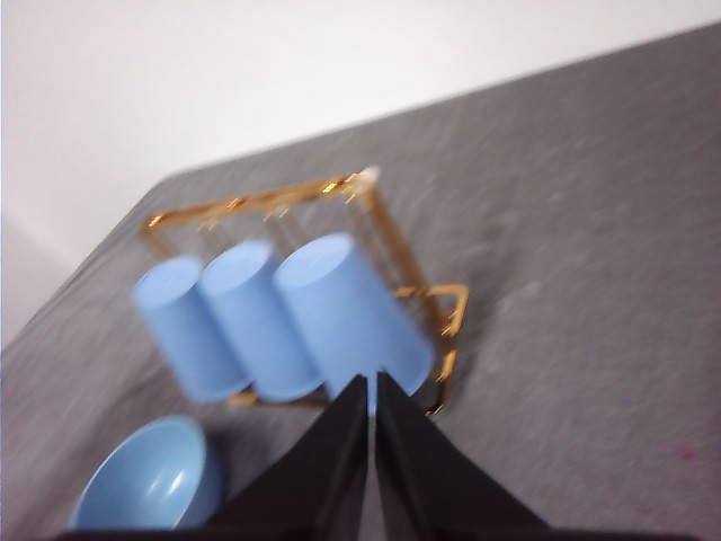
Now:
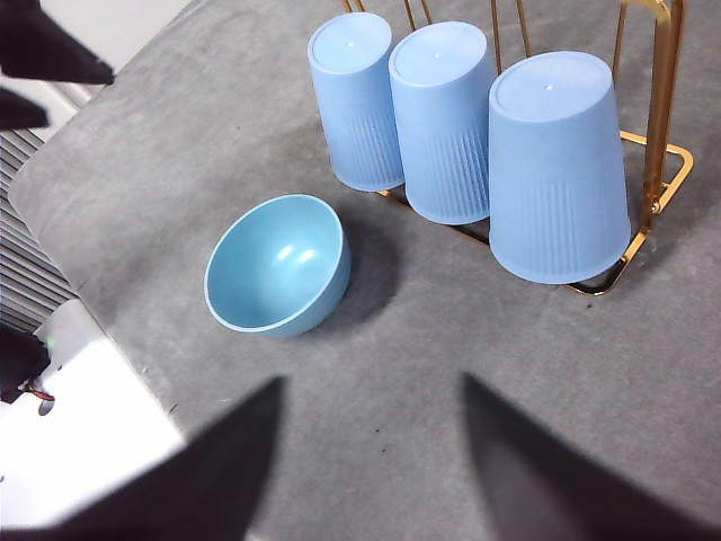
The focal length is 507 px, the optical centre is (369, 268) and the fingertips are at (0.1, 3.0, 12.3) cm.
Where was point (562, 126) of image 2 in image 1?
[331, 279]
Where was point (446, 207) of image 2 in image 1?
[291, 383]
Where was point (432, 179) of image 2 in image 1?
[270, 362]
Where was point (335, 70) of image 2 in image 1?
[159, 302]
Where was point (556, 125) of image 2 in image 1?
[326, 280]
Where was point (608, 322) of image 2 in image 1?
[453, 430]
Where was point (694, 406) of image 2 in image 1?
[538, 470]
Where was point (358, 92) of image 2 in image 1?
[184, 314]
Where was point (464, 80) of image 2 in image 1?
[261, 275]
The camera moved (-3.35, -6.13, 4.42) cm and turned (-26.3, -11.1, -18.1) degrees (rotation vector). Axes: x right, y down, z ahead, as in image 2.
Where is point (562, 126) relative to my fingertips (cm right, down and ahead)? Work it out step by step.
Same point in image 1: (331, 279)
Lens distortion: small
With the camera's turn undone = (331, 279) rotated by (26.3, 11.1, 18.1) degrees = (469, 36)
Disparity in x = 469 - 562 = -93 px
Pixels from centre = 469 - 369 = 100 px
Depth = (focal length × move right - pixels from centre × move ahead) / disparity = (507 × (-3.35) - 100 × 4.42) / (-93) = (-1698.45 - 442) / (-93) = -2140.45 / (-93) = 23.0 cm
Right of the camera = (x - centre x) × depth / focal length = (562 - 369) × 23.0 / 507 = 8.8 cm
Down from the camera = (y - centre y) × depth / focal length = (126 - 268) × 23.0 / 507 = -6.4 cm
Offset = (right, down, depth) - fingertips = (8.8, -6.4, 23.0) - (0.1, 3.0, 12.3) = (8.7, -9.4, 10.7) cm
If I closed now, would that point be between the fingertips? no
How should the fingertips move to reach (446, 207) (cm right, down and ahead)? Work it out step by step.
Same point in image 1: (291, 383)
Lens distortion: small
With the camera's turn undone = (291, 383) rotated by (26.3, 11.1, 18.1) degrees = (395, 135)
Disparity in y = 135 - 207 = -72 px
Pixels from centre = 135 - 268 = -133 px
Depth = (focal length × move down - pixels from centre × move ahead) / disparity = (507 × (-6.13) - (-133) × 4.42) / (-72) = (-3107.91 - (-587.86)) / (-72) = -2520.05 / (-72) = 35.0 cm
Right of the camera = (x - centre x) × depth / focal length = (446 - 369) × 35.0 / 507 = 5.3 cm
Down from the camera = (y - centre y) × depth / focal length = (207 - 268) × 35.0 / 507 = -4.2 cm
Offset = (right, down, depth) - fingertips = (5.3, -4.2, 35.0) - (0.1, 3.0, 12.3) = (5.2, -7.2, 22.7) cm
If I closed now, would that point be between the fingertips? no
